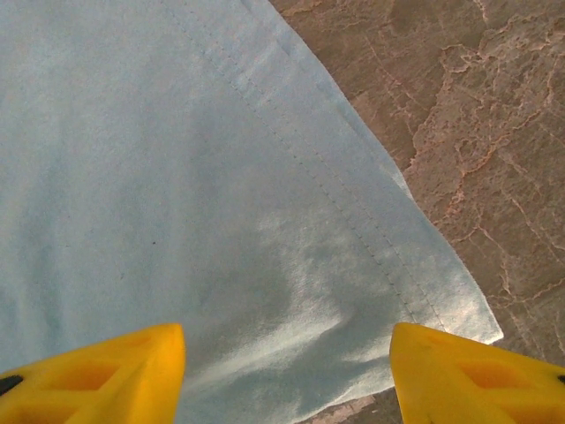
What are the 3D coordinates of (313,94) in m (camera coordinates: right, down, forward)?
(0.010, -0.041, 0.124)

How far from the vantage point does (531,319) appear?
0.119m

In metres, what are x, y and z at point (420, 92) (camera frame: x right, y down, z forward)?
(0.048, -0.042, 0.122)

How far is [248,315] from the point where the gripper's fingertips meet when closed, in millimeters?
28

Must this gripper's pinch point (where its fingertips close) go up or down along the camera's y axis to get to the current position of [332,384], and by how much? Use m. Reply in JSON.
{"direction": "down", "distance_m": 0.025}

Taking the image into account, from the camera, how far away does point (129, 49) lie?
0.128 metres

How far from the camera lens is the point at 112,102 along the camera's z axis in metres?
0.127

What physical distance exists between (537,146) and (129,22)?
0.155 m

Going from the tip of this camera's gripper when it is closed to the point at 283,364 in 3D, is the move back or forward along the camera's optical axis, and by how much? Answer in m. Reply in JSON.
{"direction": "forward", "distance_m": 0.026}

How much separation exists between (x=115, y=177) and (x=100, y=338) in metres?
0.059

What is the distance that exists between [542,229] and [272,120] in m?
0.102

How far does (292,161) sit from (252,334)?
0.061m

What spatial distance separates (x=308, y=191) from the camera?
0.399 feet

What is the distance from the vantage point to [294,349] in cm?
11.9

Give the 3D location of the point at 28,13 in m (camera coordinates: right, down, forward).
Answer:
(-0.097, -0.074, 0.130)

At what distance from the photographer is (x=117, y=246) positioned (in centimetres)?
12.6

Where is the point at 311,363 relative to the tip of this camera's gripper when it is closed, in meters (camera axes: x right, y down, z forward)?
(0.008, 0.018, 0.025)

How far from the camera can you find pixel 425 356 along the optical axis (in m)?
0.072

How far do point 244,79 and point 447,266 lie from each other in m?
0.096

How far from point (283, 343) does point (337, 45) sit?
0.351 feet

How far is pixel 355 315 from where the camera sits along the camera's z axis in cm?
11.7

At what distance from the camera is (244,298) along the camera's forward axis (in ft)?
0.390
